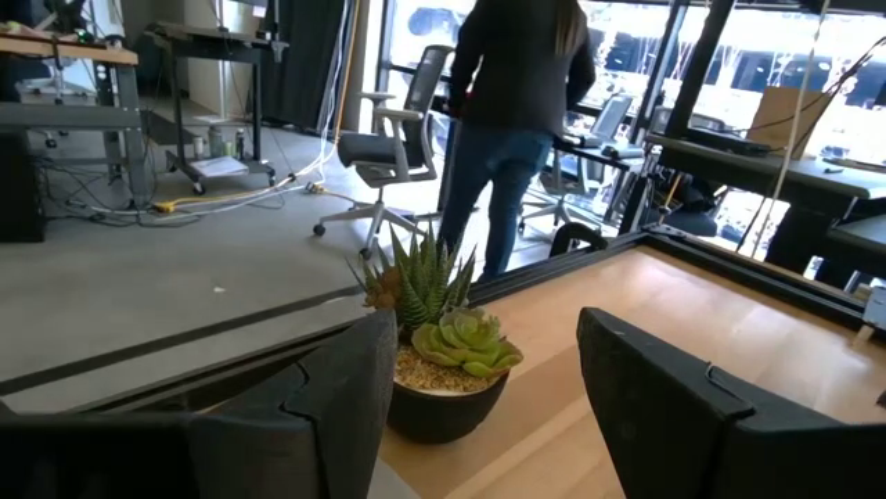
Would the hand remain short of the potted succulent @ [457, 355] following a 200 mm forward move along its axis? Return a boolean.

False

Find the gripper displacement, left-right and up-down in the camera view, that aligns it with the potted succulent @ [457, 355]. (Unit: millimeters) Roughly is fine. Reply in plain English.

Adjust 4 mm to the left and 110 mm down.

